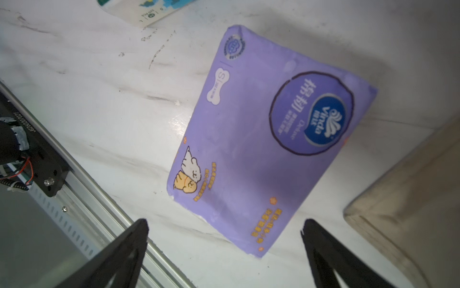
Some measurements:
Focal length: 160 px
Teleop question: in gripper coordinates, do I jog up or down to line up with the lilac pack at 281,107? up
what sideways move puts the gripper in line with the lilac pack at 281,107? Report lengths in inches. right by 1.3 inches
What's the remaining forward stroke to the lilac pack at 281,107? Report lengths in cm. 3.4 centimeters
